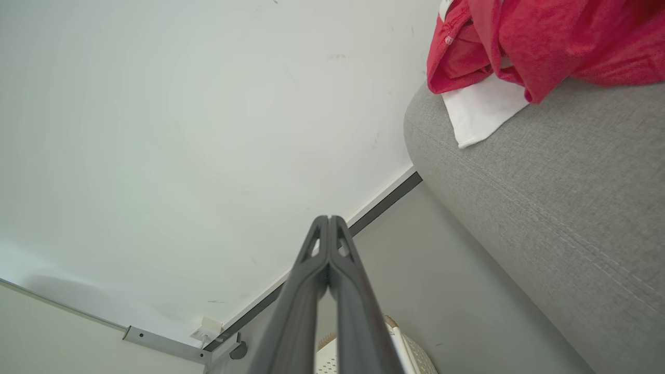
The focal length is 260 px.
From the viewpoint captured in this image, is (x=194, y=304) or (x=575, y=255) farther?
(x=194, y=304)

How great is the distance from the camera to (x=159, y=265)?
839 millimetres

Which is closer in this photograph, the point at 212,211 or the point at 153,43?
the point at 153,43

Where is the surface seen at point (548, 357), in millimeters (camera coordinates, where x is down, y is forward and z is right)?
(231, 367, 330)

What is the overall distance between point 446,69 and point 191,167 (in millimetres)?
637

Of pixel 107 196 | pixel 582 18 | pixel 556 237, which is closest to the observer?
pixel 582 18

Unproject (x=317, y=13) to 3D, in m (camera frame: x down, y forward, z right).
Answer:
(-0.406, 0.524, -0.030)

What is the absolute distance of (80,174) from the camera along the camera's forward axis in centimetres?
64.0

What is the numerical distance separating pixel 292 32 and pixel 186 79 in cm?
25.8

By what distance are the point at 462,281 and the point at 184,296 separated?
0.934 m

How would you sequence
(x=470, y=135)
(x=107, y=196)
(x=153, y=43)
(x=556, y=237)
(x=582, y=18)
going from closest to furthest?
1. (x=582, y=18)
2. (x=556, y=237)
3. (x=470, y=135)
4. (x=153, y=43)
5. (x=107, y=196)

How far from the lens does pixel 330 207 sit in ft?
2.611

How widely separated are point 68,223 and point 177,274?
1.117 ft

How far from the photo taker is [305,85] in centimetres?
59.9

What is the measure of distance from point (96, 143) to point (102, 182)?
0.362ft

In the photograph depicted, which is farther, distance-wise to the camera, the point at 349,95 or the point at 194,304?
the point at 194,304

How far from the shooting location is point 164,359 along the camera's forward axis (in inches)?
33.20

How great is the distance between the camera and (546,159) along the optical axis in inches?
7.59

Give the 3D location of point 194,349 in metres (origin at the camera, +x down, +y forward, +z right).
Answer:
(0.532, 0.920, -0.510)

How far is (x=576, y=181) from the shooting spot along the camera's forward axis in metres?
0.171

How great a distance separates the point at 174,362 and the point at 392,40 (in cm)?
118.6

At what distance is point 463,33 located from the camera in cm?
24.4

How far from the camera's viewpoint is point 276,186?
2.408 feet
